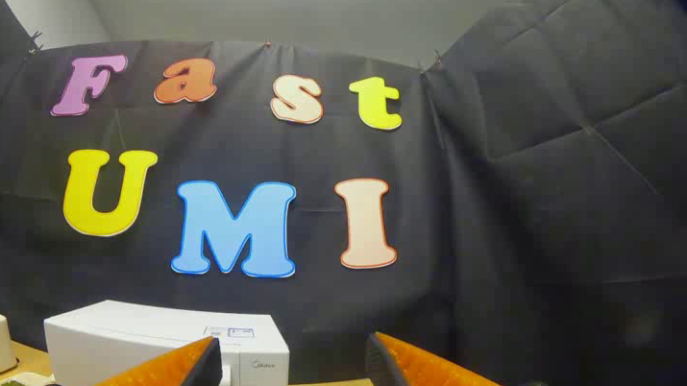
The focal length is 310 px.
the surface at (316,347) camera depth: 27.8 in
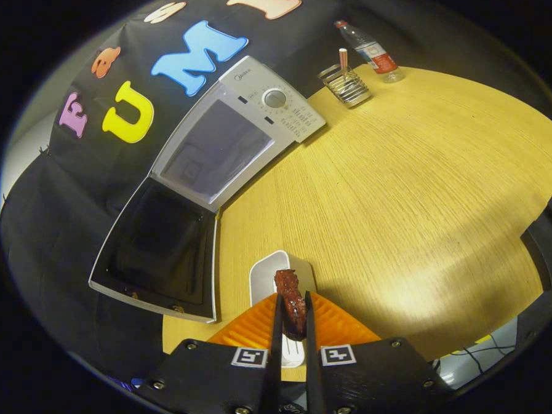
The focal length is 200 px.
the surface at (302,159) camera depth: 14.3 in
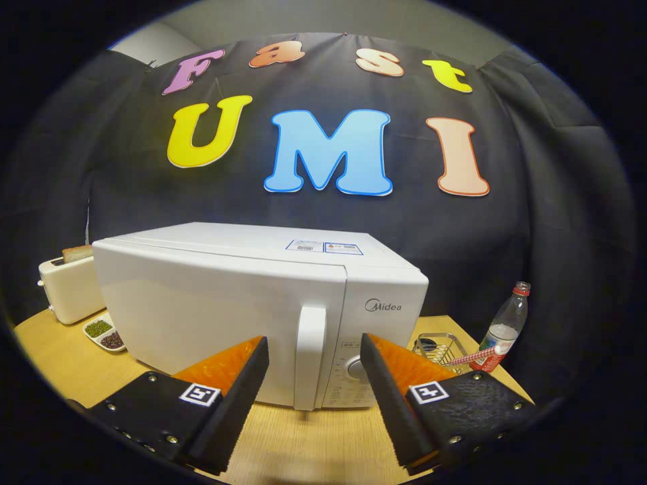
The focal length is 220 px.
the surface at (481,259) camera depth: 18.7 in
